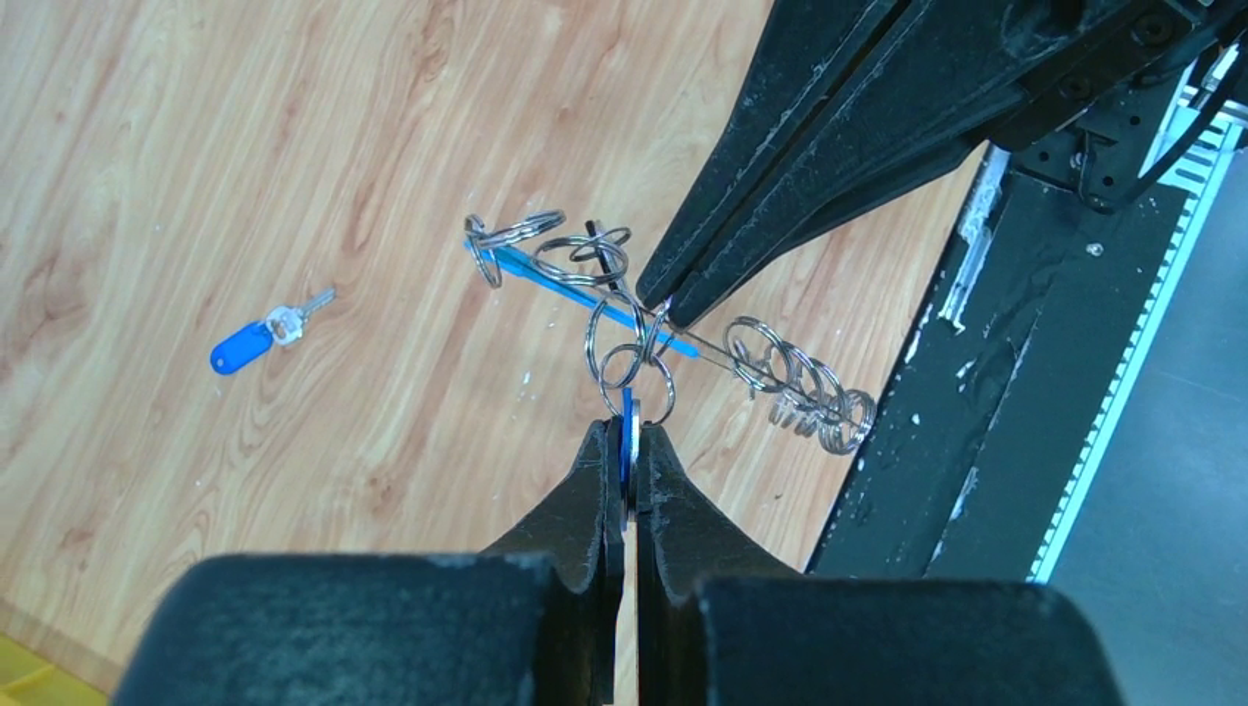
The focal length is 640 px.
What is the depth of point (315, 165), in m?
0.438
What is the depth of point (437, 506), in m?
0.420
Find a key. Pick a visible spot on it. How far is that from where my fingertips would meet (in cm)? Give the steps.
Where the fingertips would meet: pixel (629, 433), depth ≈ 14.9 cm
Key: pixel (287, 316), depth ≈ 43.2 cm
Forward = object depth - fingertip depth = 43.2 - 14.9 = 28.3 cm
Right of the fingertips ≈ -23.6 cm
Down from the fingertips ≈ -4.6 cm
Total distance = sqrt(forward^2 + right^2 + down^2) = sqrt(28.3^2 + (-23.6)^2 + (-4.6)^2) = 37.1 cm
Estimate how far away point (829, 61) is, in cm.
9.7
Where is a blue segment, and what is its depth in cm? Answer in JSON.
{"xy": [249, 344], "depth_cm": 43.2}
